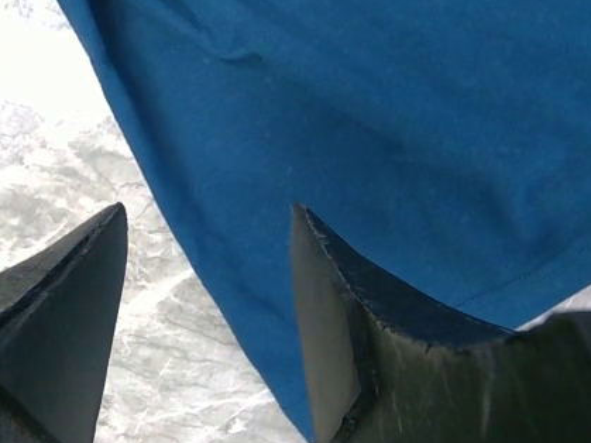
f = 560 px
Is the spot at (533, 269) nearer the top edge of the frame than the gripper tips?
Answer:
No.
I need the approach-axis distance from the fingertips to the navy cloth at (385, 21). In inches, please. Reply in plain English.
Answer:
Along the tool axis, the navy cloth at (385, 21) sits beyond the tool tip by 3.8 inches.
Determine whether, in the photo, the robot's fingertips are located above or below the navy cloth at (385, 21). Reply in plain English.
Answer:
In the photo, the robot's fingertips are below the navy cloth at (385, 21).
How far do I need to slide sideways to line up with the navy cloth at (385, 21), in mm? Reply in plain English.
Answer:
To be in line with the navy cloth at (385, 21), the fingertips should slide 66 millimeters right.
